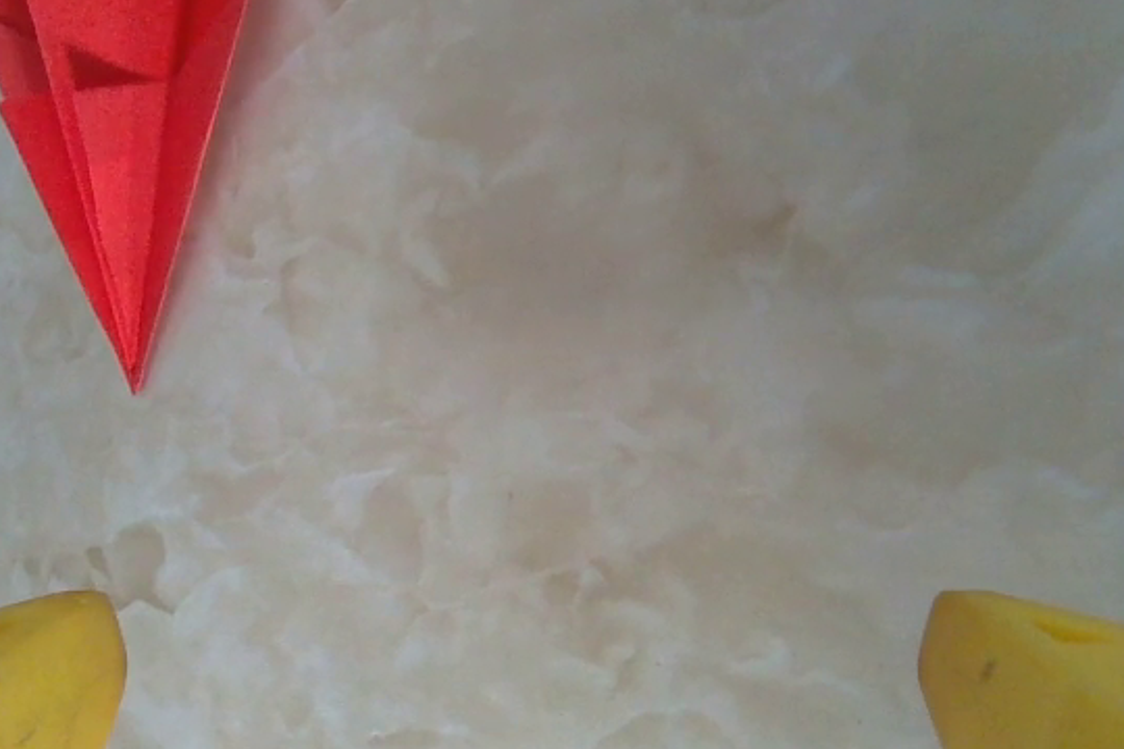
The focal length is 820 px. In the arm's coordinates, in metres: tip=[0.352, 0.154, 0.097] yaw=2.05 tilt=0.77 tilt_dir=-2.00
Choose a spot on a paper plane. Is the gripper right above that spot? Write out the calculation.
Paper plane: at (111, 46)
Where the gripper would land: (737, 544)
Offset right in the picture ≈ -0.176 m
Offset up in the picture ≈ 0.140 m
Picture right, in the arm's axes = (cos(yaw), sin(yaw)) = (cos(2.05), sin(2.05)) = (-0.461, 0.887)
Picture up, in the arm's axes = (-sin(yaw), cos(yaw)) = (-0.887, -0.461)
Move = offset right × picture right + offset up × picture up = -0.176 × (-0.461, 0.887) + 0.140 × (-0.887, -0.461) = (-0.043, -0.221) m
New position = tip + move = (0.352, 0.154) + (-0.043, -0.221) = (0.309, -0.067) m
Length of the move = √((-0.043)² + (-0.221)²) = 0.225 m
Lined up (within 0.02 m)? 0.225 ≥ 0.02, so no
